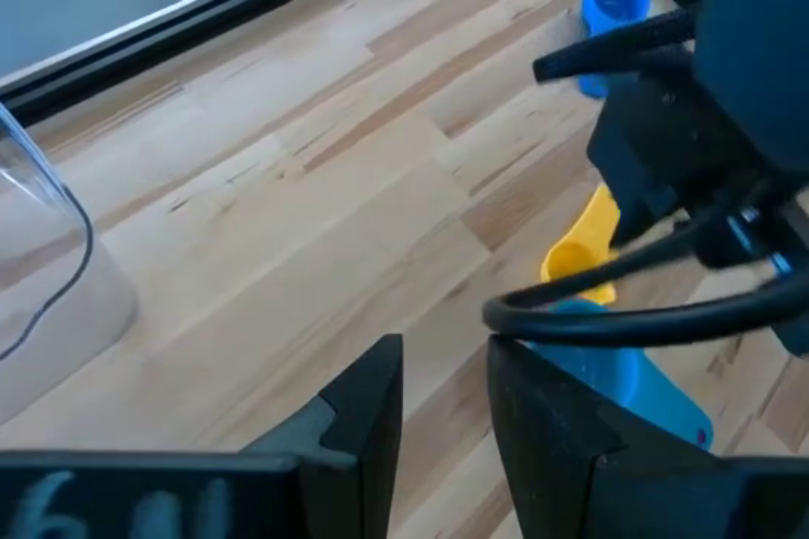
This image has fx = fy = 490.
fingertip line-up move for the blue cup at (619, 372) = Right by 0.11 m; down by 0.10 m.
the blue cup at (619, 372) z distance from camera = 0.28 m.
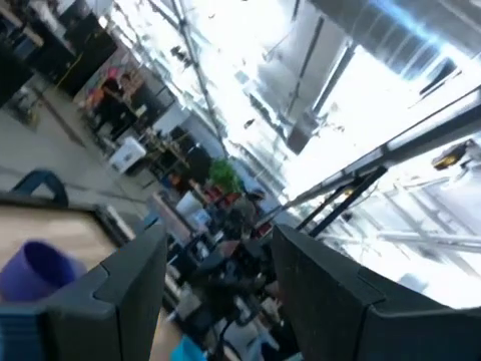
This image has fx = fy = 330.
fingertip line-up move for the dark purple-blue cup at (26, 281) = Left by 0.20 m; down by 0.17 m.
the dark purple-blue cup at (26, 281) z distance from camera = 0.36 m.
